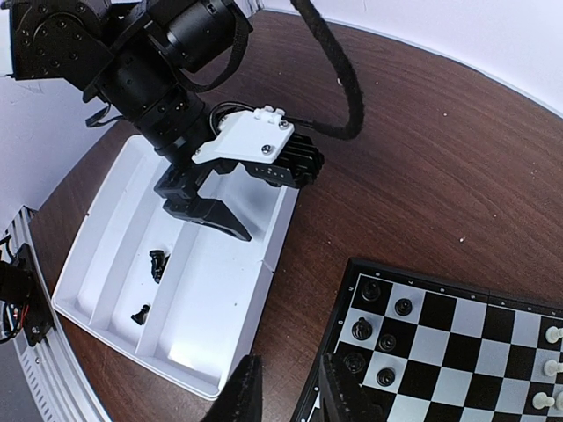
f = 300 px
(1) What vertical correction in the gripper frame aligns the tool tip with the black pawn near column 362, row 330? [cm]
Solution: 9.4 cm down
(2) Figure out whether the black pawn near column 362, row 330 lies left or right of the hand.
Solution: right
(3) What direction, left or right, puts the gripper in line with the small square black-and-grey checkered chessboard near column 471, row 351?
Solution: right
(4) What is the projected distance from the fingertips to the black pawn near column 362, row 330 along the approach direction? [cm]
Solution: 10.4 cm
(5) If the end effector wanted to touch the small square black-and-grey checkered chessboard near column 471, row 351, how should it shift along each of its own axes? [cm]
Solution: 16.1 cm to the right; 11.0 cm down; 7.7 cm forward
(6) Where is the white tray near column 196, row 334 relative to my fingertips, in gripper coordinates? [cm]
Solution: 9.4 cm to the left; 14.4 cm down; 14.2 cm forward
